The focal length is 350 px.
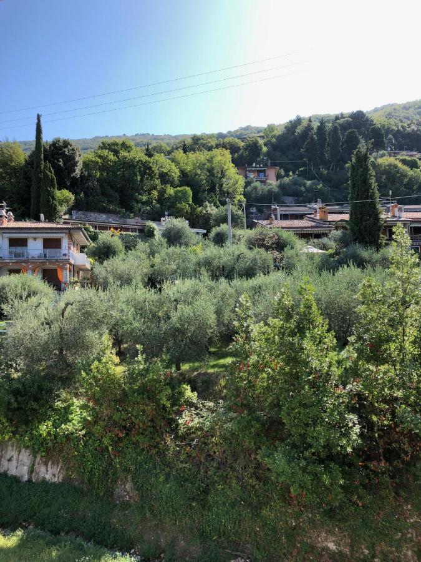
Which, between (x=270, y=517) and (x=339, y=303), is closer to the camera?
(x=270, y=517)

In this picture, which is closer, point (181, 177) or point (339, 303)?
point (339, 303)

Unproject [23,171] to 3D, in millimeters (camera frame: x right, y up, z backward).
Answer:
(-22401, 13105, -42125)

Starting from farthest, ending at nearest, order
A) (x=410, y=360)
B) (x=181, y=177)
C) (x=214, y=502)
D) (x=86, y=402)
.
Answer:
(x=181, y=177)
(x=86, y=402)
(x=214, y=502)
(x=410, y=360)

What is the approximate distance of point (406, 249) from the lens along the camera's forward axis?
8.31m

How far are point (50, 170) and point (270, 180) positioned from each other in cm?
5147

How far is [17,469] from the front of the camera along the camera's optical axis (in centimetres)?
1234

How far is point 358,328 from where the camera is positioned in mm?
8852

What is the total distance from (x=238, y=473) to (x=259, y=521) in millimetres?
1225

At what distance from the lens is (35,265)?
2927 cm

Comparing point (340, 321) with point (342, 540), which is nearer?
point (342, 540)

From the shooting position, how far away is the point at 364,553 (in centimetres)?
813

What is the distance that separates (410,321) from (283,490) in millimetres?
5320

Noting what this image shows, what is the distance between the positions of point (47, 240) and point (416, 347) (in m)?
29.4

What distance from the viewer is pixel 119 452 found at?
11.5 metres

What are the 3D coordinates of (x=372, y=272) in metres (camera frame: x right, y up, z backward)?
(8.86, 0.46, -19.22)

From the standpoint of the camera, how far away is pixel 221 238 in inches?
1580

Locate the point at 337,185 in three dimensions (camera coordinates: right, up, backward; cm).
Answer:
(2692, 2025, -7444)

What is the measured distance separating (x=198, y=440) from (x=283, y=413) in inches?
152

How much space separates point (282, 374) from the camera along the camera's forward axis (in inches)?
344

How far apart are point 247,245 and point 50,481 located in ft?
86.8

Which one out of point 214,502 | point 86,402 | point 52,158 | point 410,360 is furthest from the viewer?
point 52,158

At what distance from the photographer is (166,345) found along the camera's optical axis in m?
14.5
